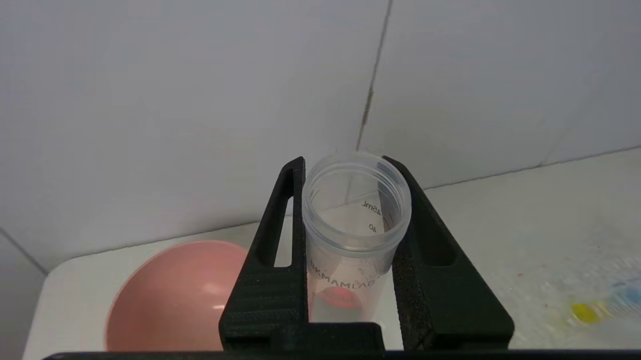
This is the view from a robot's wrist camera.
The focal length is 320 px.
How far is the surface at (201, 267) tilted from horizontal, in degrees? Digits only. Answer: 60
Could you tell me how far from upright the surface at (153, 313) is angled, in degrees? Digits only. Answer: 40
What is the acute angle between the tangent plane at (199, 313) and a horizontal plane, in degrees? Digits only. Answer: 15
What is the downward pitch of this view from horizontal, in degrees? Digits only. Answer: 47
